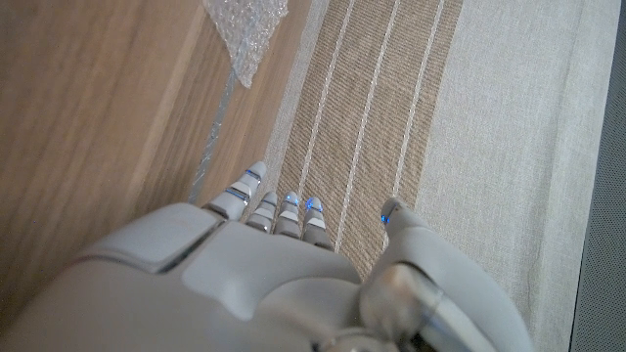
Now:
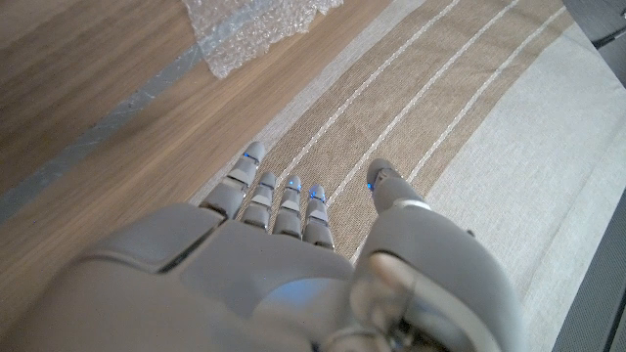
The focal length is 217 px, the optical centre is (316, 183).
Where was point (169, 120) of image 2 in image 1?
[229, 138]
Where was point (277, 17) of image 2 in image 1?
[268, 13]
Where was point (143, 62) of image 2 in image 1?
[212, 99]
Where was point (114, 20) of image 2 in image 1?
[197, 77]
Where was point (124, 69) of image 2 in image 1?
[205, 111]
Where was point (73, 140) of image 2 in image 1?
[195, 175]
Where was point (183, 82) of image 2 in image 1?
[231, 103]
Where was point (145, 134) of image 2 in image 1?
[221, 156]
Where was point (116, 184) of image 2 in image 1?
hidden
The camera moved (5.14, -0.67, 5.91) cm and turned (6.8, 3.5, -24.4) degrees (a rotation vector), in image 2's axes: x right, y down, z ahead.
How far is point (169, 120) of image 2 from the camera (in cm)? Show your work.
Match in image 1: (229, 138)
Lens distortion: small
Corrected for the turn = (229, 138) rotated by (-6.8, -3.5, 24.4) degrees = (237, 129)
Parallax in x = 237 - 169 = 68 px
Pixels from centre = 237 - 316 = -79 px
Depth = (focal length * move right - pixels from centre * move ahead) / parallax = (217 * 5.14 - (-79) * 5.91) / 68 = (1115.38 - (-466.89)) / 68 = 1582.27 / 68 = 23.3 cm
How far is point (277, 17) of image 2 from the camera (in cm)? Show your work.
Match in image 1: (268, 13)
Lens distortion: small, but non-square pixels can throw off triangulation
Estimated depth ~ 26.7 cm
